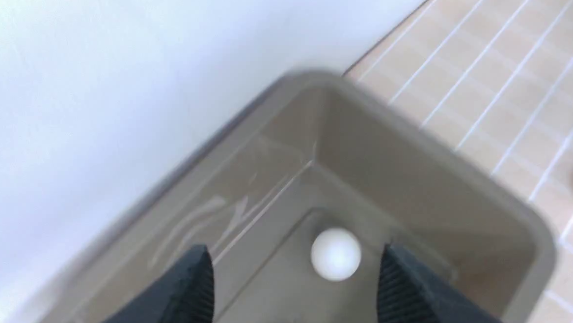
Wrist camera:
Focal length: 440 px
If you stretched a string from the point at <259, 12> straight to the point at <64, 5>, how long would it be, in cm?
Roughly 13.5 cm.
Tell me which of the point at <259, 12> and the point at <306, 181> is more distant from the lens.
That's the point at <306, 181>.
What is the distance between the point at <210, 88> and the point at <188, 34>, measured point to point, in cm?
Roughly 5.9 cm.
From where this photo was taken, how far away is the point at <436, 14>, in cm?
That's 51.8 cm.
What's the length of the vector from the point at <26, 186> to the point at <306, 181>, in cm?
Best guess: 23.5 cm.
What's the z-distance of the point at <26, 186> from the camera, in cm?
Around 22.7 cm.
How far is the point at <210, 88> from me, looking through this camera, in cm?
About 30.2 cm.
